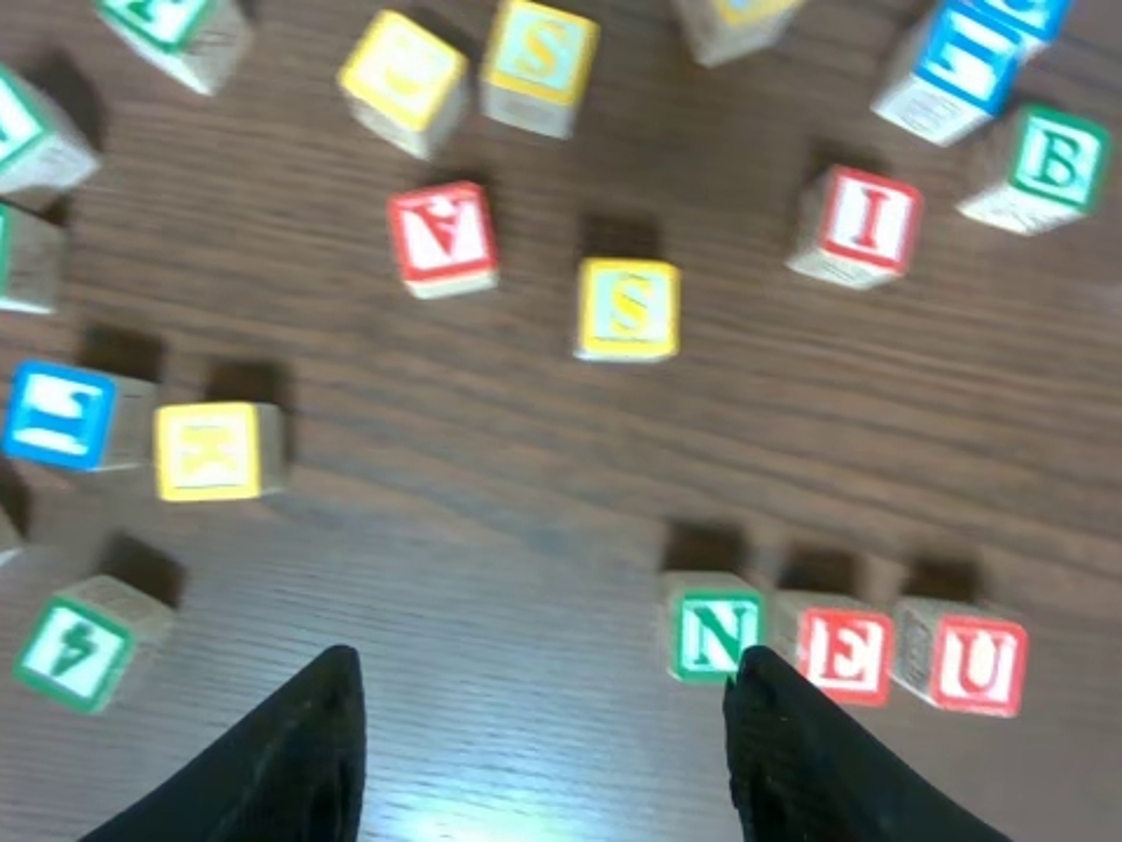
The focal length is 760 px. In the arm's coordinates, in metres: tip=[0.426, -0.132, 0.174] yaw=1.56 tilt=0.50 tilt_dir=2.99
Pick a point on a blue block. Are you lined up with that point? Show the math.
Blue block: at (59, 410)
Spot straight below the gripper: (500, 532)
Offset right in the picture ≈ -0.139 m
Offset up in the picture ≈ 0.040 m
Picture right, in the arm's axes = (cos(yaw), sin(yaw)) = (cos(1.56), sin(1.56)) = (0.011, 1.000)
Picture up, in the arm's axes = (-sin(yaw), cos(yaw)) = (-1.000, 0.011)
Move = offset right × picture right + offset up × picture up = -0.139 × (0.011, 1.000) + 0.040 × (-1.000, 0.011) = (-0.042, -0.139) m
Target = tip + move = (0.426, -0.132) + (-0.042, -0.139) = (0.384, -0.271) m
Distance to move = √((-0.042)² + (-0.139)²) = 0.145 m
Lined up (within 0.02 m)? 0.145 ≥ 0.02, so no
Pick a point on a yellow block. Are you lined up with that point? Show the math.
Yellow block: at (403, 71)
Spot straight below the gripper: (500, 532)
Offset right in the picture ≈ -0.034 m
Offset up in the picture ≈ 0.151 m
Picture right, in the arm's axes = (cos(yaw), sin(yaw)) = (cos(1.56), sin(1.56)) = (0.011, 1.000)
Picture up, in the arm's axes = (-sin(yaw), cos(yaw)) = (-1.000, 0.011)
Move = offset right × picture right + offset up × picture up = -0.034 × (0.011, 1.000) + 0.151 × (-1.000, 0.011) = (-0.151, -0.032) m
Target = tip + move = (0.426, -0.132) + (-0.151, -0.032) = (0.275, -0.164) m
Distance to move = √((-0.151)² + (-0.032)²) = 0.154 m
Lined up (within 0.02 m)? 0.154 ≥ 0.02, so no
